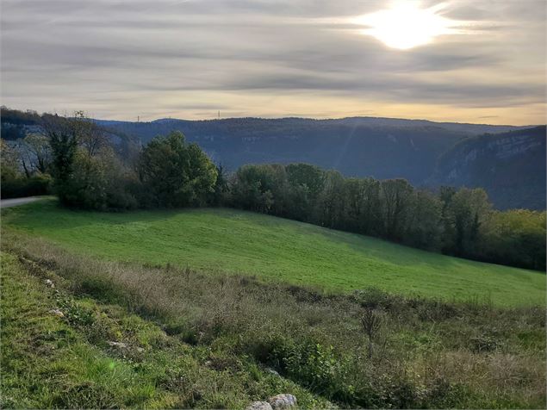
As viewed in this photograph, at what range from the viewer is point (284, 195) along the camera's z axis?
55.6 m

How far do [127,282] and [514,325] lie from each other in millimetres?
12785

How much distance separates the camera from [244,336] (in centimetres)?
849

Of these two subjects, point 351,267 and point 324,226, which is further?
point 324,226

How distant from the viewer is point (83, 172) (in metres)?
37.2

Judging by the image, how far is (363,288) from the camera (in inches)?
862

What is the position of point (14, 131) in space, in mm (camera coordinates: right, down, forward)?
(-41132, -11684, 68750)

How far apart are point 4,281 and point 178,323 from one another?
428 cm

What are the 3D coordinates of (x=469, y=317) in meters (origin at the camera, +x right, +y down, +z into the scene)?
(7.29, 4.19, 16.16)

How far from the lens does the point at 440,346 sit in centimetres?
1116

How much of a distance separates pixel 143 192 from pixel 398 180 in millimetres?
32101

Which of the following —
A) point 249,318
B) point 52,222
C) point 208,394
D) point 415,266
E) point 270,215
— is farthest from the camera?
point 270,215

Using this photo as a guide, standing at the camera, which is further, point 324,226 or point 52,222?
point 324,226

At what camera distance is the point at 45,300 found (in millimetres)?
9133

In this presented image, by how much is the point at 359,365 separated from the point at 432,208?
49113mm

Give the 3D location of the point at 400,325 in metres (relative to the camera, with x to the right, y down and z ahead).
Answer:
(4.04, 3.81, 13.74)

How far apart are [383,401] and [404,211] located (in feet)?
163

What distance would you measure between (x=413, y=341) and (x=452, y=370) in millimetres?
4000

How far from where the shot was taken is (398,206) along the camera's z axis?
54719 mm

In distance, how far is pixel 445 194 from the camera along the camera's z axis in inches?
2250

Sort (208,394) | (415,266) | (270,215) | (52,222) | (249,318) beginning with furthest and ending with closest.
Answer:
(270,215) > (415,266) > (52,222) > (249,318) > (208,394)

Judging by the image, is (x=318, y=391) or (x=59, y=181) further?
(x=59, y=181)

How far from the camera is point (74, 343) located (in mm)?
7281
